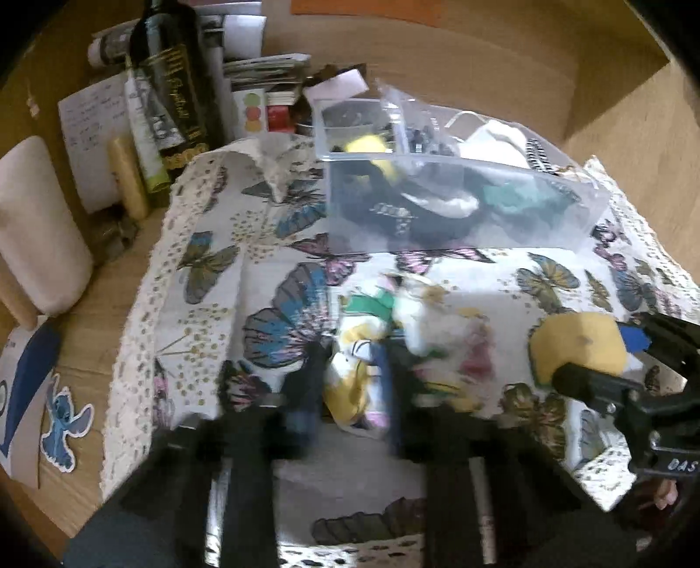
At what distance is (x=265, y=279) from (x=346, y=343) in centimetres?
6.5

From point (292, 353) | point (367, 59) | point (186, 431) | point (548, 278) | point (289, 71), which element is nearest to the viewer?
point (186, 431)

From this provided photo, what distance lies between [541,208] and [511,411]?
5.86 inches

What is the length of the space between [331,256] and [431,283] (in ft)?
0.214

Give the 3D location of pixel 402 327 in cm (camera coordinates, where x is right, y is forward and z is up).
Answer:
(2.7, 13.6, -2.3)

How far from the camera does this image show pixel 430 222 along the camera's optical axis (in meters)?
0.165

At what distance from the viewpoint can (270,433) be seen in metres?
0.074

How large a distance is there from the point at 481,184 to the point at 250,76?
0.782ft

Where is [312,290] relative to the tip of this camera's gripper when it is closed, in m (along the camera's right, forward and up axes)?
(-0.021, 0.021, 0.030)

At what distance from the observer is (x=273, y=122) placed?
9.83 inches

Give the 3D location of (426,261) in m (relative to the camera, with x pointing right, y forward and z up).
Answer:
(0.051, 0.173, 0.014)

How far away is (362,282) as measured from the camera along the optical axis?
0.517 ft

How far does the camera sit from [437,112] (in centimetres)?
23.6

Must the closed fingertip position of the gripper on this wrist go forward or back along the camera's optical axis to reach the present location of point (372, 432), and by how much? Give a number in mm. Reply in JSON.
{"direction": "back", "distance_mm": 32}

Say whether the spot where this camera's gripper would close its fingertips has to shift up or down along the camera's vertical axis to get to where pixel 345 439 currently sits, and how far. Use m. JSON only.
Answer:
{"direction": "down", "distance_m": 0.029}

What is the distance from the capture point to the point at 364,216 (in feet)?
0.509

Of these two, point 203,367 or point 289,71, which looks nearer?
point 203,367

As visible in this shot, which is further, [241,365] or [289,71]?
[289,71]

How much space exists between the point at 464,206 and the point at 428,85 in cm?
30.2

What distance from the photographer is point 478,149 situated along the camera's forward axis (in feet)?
0.684

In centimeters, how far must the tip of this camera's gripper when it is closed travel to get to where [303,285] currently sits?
4.8

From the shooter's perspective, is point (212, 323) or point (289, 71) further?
point (289, 71)

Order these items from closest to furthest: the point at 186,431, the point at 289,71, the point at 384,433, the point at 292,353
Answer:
1. the point at 186,431
2. the point at 384,433
3. the point at 292,353
4. the point at 289,71

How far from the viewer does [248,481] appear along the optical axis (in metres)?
0.051

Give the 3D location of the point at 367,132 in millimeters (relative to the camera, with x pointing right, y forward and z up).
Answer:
(20, 267, 169)

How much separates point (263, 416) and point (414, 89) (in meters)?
0.434

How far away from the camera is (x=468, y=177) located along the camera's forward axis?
0.137 metres
